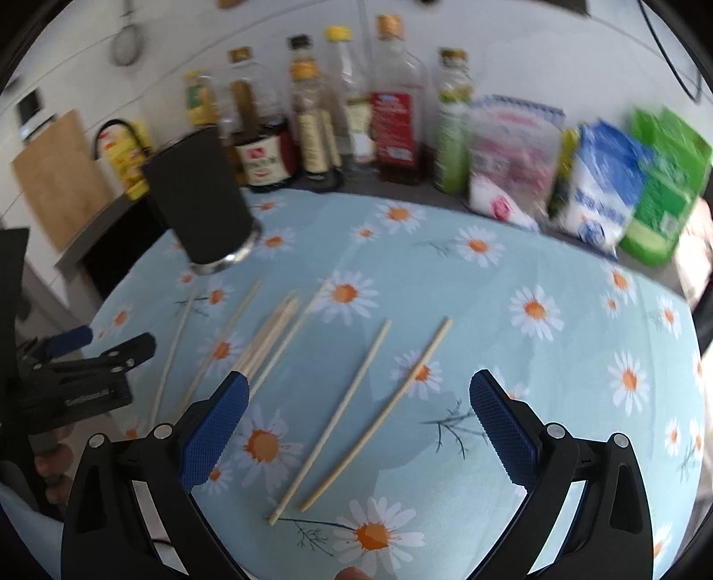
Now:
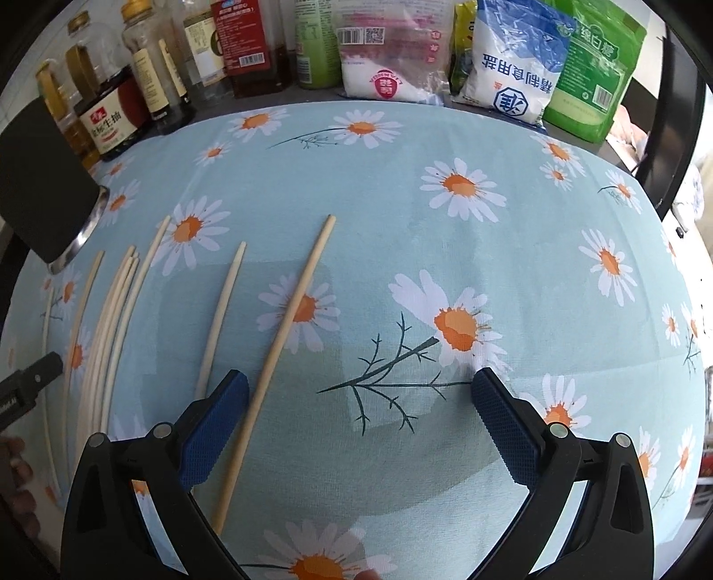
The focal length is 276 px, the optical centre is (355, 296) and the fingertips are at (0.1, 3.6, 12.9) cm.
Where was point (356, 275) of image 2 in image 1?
[456, 360]
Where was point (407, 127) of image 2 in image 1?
[509, 251]
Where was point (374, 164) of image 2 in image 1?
[481, 281]
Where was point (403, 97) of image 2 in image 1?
[511, 220]
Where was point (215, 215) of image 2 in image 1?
[368, 290]
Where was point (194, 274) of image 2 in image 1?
[348, 329]
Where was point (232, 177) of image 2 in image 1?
[381, 263]
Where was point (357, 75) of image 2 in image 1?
[480, 195]
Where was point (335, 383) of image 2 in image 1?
[429, 420]
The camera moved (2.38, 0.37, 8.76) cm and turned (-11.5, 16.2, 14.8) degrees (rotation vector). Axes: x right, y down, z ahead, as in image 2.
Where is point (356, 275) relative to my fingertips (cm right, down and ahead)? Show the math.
Same point in image 1: (456, 360)
Lens distortion: too large to triangulate
Estimated depth ≈ 13.6 cm
Right of the camera = (x − centre x) × depth ÷ focal length = (356 − 355) × 13.6 ÷ 276 = 0.0 cm
Down from the camera = (y − centre y) × depth ÷ focal length = (275 − 296) × 13.6 ÷ 276 = -1.0 cm
From the fingertips = (right, down, depth) − fingertips = (0.0, -1.0, 13.6) − (0.1, 3.6, 12.9) = (-0.1, -4.6, 0.7) cm
If I closed now, would that point be between the fingertips? no
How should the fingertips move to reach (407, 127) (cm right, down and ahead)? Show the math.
Same point in image 1: (509, 251)
Lens distortion: too large to triangulate
Estimated depth ≈ 19.6 cm
Right of the camera ≈ 4.3 cm
Down from the camera ≈ -14.2 cm
From the fingertips = (right, down, depth) − fingertips = (4.3, -14.2, 19.6) − (0.1, 3.6, 12.9) = (4.2, -17.8, 6.7) cm
If I closed now, would that point be between the fingertips? no
